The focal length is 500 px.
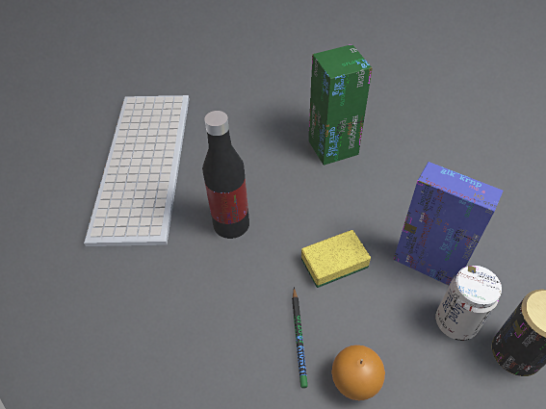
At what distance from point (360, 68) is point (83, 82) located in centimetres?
62.3

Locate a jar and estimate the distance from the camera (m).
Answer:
(468, 302), 0.621 m

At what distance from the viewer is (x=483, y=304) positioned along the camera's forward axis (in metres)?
0.613

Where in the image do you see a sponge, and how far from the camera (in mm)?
(335, 258), 750 mm

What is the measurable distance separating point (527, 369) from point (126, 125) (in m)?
0.773

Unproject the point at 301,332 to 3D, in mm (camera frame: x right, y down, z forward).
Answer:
(40, 179, 704)

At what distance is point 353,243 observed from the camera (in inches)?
30.14

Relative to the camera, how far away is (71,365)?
0.688 m

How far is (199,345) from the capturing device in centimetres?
70.2

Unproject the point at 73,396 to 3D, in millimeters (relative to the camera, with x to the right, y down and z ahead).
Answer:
(-260, 251, 662)

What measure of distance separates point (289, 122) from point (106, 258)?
426mm

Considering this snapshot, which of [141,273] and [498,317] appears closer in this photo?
[498,317]

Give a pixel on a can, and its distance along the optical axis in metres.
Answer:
(535,332), 0.579 metres

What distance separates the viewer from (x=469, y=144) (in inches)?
36.70

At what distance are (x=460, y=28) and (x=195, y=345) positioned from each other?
0.947m

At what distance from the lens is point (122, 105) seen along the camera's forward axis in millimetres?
1002

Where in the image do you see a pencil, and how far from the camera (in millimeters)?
(299,341), 693 millimeters

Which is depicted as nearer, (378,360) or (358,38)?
(378,360)

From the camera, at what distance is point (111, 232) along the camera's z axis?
80.4 cm

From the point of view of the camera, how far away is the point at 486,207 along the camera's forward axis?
0.603 meters
